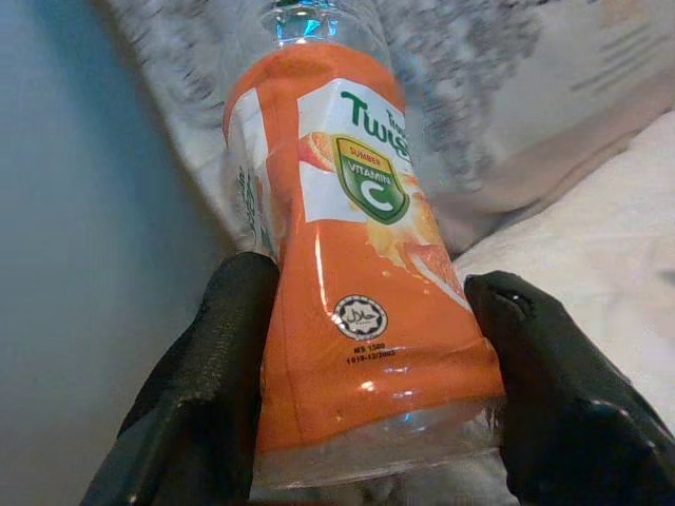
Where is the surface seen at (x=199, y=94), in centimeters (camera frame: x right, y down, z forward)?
(-10.9, -12.9, 34.2)

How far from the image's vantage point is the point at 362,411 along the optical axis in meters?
0.064

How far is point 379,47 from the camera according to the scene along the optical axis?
131 mm

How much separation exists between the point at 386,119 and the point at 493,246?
0.487 metres

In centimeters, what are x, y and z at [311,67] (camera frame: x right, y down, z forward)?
(-0.6, -4.6, 10.5)

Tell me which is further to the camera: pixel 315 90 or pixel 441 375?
pixel 315 90

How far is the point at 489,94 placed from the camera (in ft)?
1.754

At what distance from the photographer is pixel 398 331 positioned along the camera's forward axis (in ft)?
0.233

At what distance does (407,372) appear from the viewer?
0.222 ft

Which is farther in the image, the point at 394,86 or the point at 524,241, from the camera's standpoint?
the point at 524,241

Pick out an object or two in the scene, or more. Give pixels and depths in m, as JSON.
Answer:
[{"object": "orange label", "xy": [359, 265], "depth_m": 0.078}]

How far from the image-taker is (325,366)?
0.068m

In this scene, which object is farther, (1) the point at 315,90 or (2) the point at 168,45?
(2) the point at 168,45

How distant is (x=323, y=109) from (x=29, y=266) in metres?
0.423

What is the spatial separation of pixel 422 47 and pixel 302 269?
1.483 ft

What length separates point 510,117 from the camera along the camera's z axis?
567 mm

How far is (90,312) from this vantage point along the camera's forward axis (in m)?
0.447

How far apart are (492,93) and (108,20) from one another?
0.427m
